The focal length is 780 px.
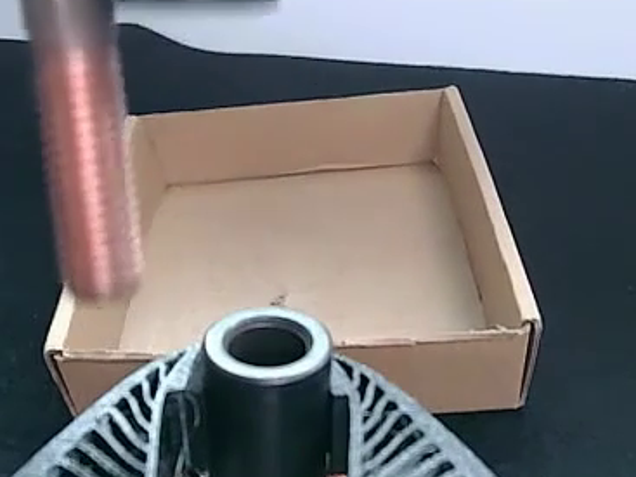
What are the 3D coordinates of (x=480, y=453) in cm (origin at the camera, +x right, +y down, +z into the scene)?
(5.3, 7.0, 25.8)

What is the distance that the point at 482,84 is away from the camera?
0.45m

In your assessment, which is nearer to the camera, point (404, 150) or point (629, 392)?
point (629, 392)

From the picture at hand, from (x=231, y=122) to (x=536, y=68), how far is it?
183mm

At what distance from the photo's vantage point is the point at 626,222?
0.34m

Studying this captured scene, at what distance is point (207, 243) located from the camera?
349 mm

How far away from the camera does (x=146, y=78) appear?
474 millimetres

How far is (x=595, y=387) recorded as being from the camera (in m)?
0.28

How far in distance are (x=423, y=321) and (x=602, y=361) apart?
63 millimetres

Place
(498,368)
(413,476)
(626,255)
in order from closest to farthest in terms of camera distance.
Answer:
1. (413,476)
2. (498,368)
3. (626,255)

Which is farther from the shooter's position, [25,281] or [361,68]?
[361,68]

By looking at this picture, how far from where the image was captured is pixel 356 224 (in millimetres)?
351

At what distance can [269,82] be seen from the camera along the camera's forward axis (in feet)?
1.53

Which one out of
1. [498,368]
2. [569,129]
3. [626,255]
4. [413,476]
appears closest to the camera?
[413,476]

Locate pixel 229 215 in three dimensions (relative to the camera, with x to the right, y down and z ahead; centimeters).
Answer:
(-4.1, -1.1, 36.4)

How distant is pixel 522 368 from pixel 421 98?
0.511ft

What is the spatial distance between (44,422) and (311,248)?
12.9 cm

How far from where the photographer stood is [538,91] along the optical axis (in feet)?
1.43

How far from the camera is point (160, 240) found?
1.152 ft

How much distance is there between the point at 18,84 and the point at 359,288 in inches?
11.33

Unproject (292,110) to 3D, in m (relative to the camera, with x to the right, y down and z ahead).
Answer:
(-0.012, -0.060, 0.369)

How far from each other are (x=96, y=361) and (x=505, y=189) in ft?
0.68

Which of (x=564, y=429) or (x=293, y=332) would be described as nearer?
(x=293, y=332)
